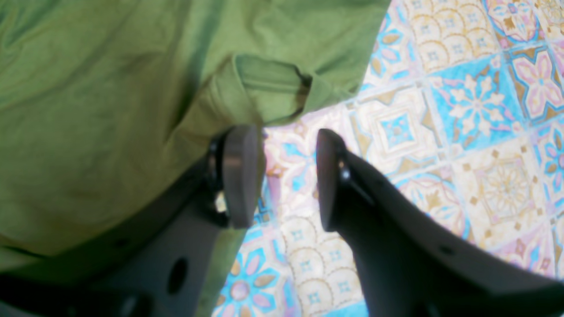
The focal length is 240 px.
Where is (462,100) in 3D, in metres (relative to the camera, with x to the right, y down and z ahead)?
(0.180, -0.058, 0.240)

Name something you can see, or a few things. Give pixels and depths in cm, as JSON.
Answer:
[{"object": "t-shirt", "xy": [110, 110], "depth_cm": 19.9}, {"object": "table", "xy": [462, 132], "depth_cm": 23.6}]

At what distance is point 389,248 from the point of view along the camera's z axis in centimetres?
6.7

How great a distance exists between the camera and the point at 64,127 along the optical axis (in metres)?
0.20

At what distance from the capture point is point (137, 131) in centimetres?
19.7

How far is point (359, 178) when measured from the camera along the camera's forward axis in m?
0.08

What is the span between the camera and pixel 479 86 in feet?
0.80

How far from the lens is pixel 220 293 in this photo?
0.20 meters

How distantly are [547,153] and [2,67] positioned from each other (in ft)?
1.67

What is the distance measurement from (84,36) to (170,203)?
0.22 m

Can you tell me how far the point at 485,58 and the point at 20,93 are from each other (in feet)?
1.41

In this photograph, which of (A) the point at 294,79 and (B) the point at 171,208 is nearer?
(B) the point at 171,208

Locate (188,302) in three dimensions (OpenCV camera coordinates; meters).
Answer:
(-0.031, 0.048, 0.080)

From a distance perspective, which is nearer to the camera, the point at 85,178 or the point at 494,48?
the point at 85,178

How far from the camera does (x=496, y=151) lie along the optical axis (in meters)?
0.24

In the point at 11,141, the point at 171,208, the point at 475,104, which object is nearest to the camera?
the point at 171,208

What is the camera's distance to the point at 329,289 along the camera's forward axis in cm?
21.4

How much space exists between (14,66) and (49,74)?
2.9cm
